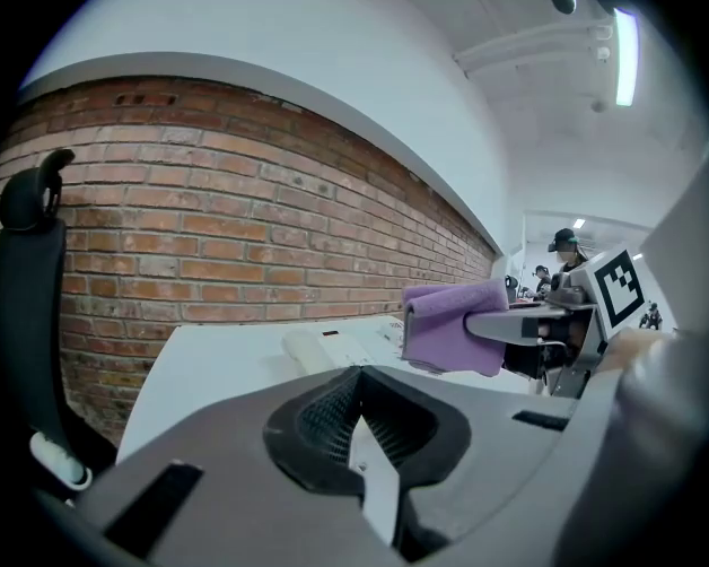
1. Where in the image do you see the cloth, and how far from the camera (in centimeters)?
<452, 324>, 17 centimeters
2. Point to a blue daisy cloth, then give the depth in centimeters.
I don't see a blue daisy cloth.
